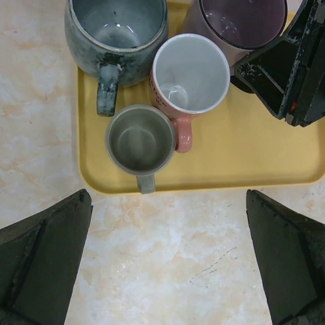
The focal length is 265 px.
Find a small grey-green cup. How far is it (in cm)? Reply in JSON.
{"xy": [140, 138], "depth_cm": 29.3}
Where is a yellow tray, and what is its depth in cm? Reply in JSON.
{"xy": [265, 152], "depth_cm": 33.0}
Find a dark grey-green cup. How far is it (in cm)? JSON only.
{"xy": [116, 30], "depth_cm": 28.8}
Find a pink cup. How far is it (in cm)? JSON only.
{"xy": [189, 75], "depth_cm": 27.8}
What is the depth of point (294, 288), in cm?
8.8
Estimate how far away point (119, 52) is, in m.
0.21
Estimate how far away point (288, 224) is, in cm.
9.3
